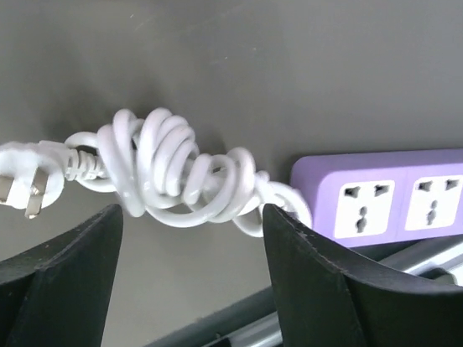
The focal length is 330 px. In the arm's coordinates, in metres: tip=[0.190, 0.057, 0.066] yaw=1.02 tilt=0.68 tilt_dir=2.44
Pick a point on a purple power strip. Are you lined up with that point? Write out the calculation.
Purple power strip: at (377, 197)
Spot straight below the gripper: (188, 199)
Offset right in the image ≈ 0.111 m
Offset up in the image ≈ -0.006 m
Image right, in the arm's axes = (cos(yaw), sin(yaw)) = (cos(1.02), sin(1.02)) = (0.523, 0.852)
Image up, in the arm's axes = (-sin(yaw), cos(yaw)) = (-0.852, 0.523)
Move = offset right * image right + offset up * image up = 0.111 * (0.523, 0.852) + (-0.006) * (-0.852, 0.523) = (0.063, 0.091) m
New position = tip + move = (0.190, 0.057) + (0.063, 0.091) = (0.253, 0.148) m
Distance to move = sqrt(0.063^2 + 0.091^2) = 0.111 m
Lined up (within 0.02 m)? 0.111 >= 0.02, so no
